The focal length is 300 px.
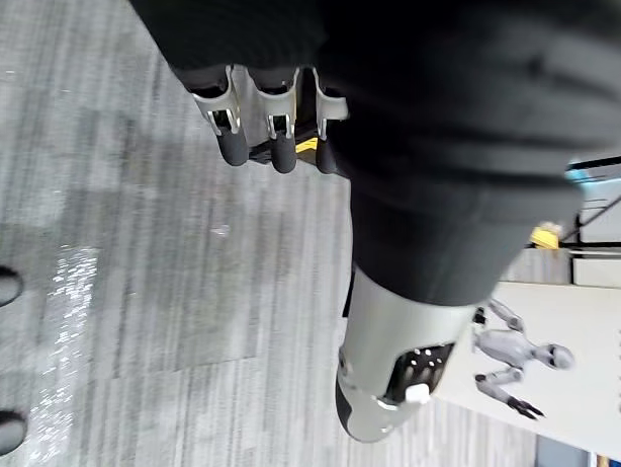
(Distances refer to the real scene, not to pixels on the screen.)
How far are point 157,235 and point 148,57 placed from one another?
0.341 metres

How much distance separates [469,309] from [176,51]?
0.280 feet

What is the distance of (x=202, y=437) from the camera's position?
0.616 meters

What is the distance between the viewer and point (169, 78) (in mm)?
633

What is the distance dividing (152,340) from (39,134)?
39.7 cm

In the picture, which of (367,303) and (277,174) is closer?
(367,303)

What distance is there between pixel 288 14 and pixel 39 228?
64.6 centimetres

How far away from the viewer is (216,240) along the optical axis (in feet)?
2.153

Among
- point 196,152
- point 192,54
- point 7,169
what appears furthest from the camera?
point 196,152

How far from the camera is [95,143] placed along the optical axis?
570 mm

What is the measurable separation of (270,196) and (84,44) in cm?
43.4

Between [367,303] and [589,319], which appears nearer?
[367,303]

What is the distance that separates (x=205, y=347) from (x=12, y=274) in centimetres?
33.5

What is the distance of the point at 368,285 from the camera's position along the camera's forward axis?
72 mm

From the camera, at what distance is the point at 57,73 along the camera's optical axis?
1.784 ft

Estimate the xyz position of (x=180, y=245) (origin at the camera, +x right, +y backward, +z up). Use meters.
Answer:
(-0.254, -0.608, -0.024)

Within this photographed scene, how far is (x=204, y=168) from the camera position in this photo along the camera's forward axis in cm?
66.6

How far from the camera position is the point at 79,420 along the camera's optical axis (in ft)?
1.649

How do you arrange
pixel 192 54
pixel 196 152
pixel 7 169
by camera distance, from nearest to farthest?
pixel 192 54 < pixel 7 169 < pixel 196 152

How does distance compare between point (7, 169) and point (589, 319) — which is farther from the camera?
point (589, 319)

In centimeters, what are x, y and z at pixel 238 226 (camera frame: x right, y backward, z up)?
(-16.2, -69.4, 1.6)

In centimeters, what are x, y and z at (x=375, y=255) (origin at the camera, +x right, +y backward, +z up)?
(1.4, -6.6, -0.5)

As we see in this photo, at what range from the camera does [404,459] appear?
1016mm
